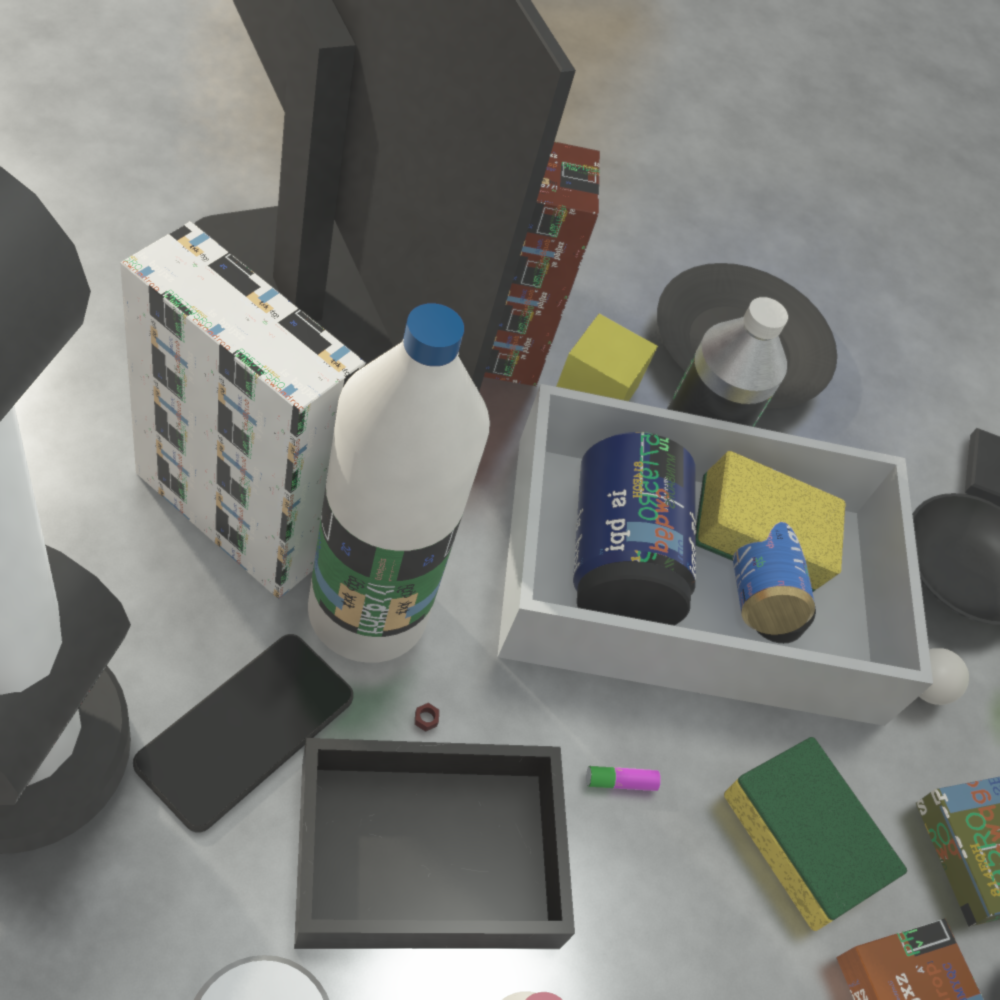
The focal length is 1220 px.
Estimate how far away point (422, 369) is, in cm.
64.5
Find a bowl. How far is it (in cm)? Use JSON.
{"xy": [960, 554], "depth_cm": 102.7}
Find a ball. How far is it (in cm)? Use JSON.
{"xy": [946, 677], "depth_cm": 91.2}
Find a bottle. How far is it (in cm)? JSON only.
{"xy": [396, 490], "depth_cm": 68.8}
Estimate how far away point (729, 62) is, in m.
1.357
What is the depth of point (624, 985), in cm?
77.9
